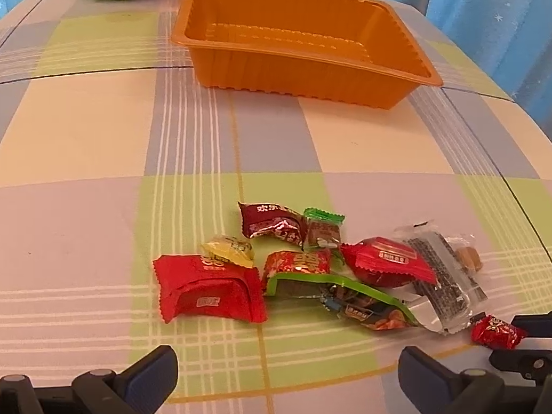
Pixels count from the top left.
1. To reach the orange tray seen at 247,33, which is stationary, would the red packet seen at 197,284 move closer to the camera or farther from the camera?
Farther.
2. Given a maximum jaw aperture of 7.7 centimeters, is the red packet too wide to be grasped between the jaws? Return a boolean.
False
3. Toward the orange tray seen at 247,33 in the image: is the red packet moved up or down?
Up.
